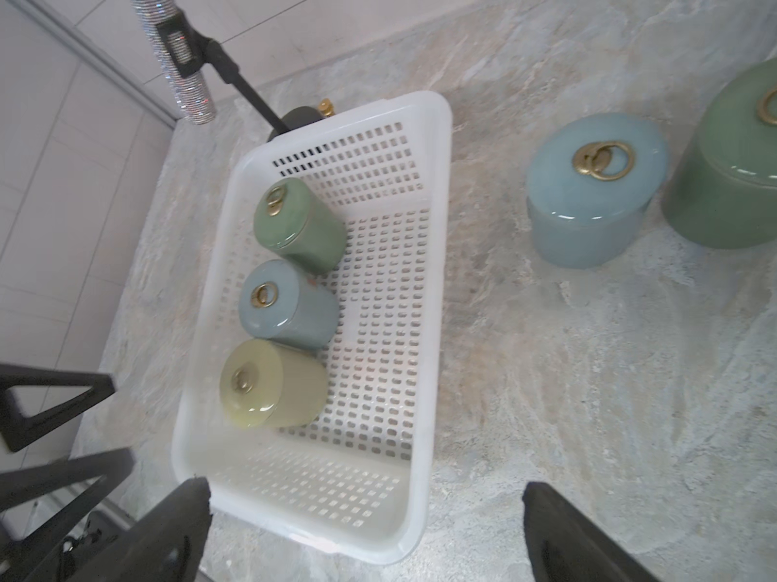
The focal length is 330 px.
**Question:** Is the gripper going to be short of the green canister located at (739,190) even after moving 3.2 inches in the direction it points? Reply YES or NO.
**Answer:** YES

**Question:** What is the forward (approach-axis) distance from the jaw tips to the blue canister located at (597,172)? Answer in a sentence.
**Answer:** For the fingertips to be even with the blue canister located at (597,172), the arm must advance 6.7 inches.

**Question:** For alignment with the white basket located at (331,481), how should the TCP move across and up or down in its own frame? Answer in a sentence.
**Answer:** The in-plane displacement from the gripper axis to the white basket located at (331,481) amounts to 1.4 inches to the left and 7.7 inches down.

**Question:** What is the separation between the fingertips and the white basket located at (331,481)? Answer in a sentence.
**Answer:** Right now, the white basket located at (331,481) is 9.8 inches from the gripper tips.

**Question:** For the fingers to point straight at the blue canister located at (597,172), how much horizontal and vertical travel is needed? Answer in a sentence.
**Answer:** To aim the arm at the blue canister located at (597,172), jog it 6.0 inches to the right and 2.5 inches up.

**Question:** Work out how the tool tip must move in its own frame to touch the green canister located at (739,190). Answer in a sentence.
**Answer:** In the gripper frame, the offset from the fingertips to the green canister located at (739,190) is 9.0 inches to the right, 2.2 inches up and 5.8 inches forward.

